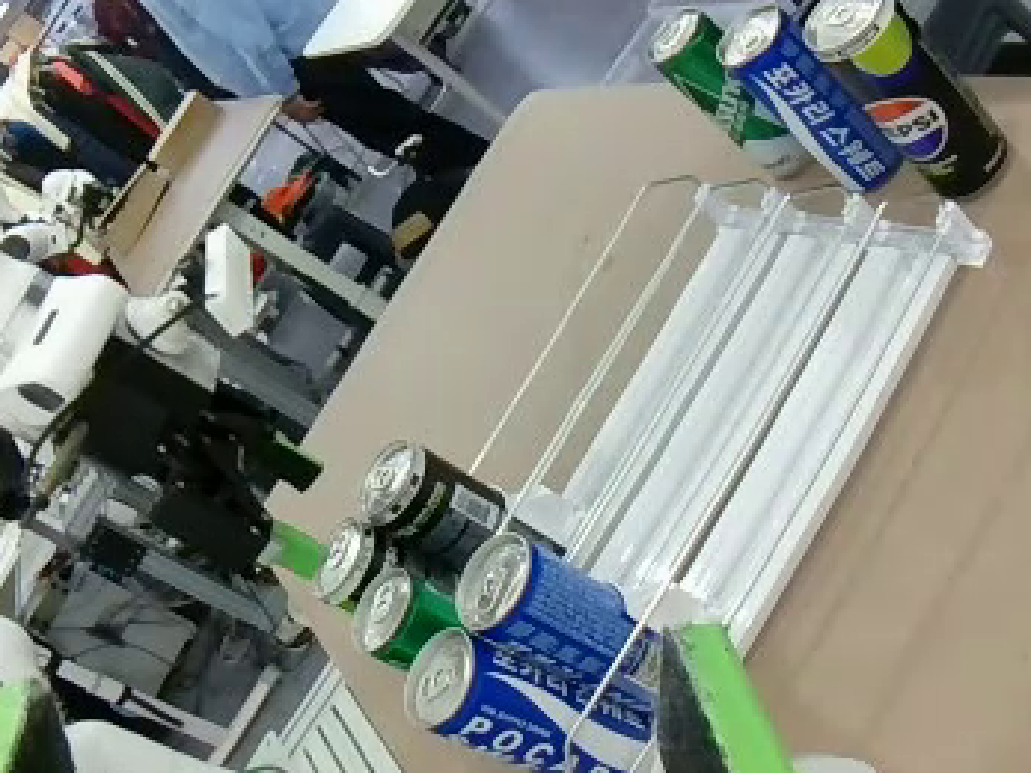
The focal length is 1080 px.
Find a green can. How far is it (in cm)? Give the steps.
Pixel: (399, 613)
Opposite edges: (360, 647), (435, 589)
Span in the image = √((435 − 360)² + (647 − 589)²) = 95 px
True span ≈ 5.3 cm
Depth = focal length × true span ÷ span in the image = 1080 × 5.3 ÷ 95 = 60.3 cm
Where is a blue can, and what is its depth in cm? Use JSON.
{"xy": [765, 55], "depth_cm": 58.4}
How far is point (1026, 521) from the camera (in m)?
0.449
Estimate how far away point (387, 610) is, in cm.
58.1
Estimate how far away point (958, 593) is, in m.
0.461
